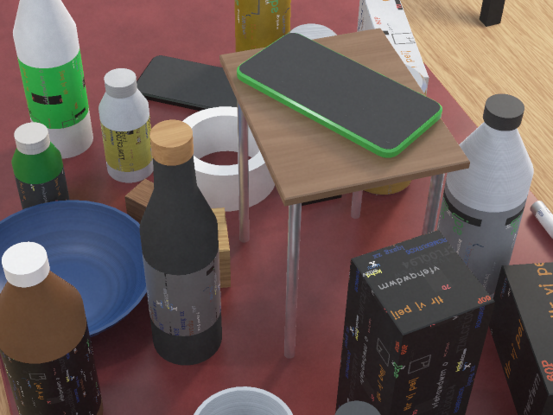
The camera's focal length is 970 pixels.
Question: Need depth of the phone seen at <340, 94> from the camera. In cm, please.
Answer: The phone seen at <340, 94> sits about 74.7 cm away.

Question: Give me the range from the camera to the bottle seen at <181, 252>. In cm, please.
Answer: I'd estimate 72.8 cm.

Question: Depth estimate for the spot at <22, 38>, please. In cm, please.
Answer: Roughly 91.3 cm.

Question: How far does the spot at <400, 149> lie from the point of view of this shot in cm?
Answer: 70.7 cm or so.

